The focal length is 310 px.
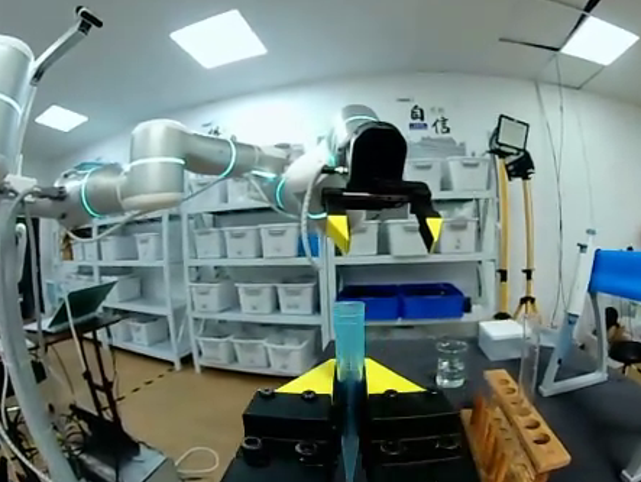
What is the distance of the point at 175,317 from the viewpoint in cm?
252.7

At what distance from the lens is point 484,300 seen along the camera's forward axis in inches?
85.53

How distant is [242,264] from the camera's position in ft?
7.153

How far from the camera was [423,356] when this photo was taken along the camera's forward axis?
69.0 centimetres

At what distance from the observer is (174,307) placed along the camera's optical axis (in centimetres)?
255.2

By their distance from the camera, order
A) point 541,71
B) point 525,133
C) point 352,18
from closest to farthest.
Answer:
point 525,133
point 352,18
point 541,71

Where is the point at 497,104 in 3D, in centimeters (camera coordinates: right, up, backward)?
(157.4, 127.4, -225.3)

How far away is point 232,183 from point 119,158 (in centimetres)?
226.6

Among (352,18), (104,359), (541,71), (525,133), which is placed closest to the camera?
(525,133)

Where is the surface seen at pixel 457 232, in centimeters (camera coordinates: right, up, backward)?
(88.9, 6.2, -184.3)

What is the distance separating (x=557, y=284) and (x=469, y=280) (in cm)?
88.6

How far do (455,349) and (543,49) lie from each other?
8.715 feet

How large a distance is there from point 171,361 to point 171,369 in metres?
0.212

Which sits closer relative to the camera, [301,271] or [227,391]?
[227,391]

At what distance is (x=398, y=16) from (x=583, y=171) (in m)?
2.187

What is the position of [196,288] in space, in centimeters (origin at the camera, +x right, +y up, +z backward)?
(-99.5, -36.7, -226.9)

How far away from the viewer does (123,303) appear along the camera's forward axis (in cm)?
258.9

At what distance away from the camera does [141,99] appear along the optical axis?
2.630 meters

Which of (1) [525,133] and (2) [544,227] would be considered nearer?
(1) [525,133]

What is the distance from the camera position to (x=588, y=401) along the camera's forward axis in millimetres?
313

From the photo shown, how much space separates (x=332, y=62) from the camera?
237.8 cm

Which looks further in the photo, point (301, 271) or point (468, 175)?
point (301, 271)

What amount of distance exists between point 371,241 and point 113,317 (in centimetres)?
161.5
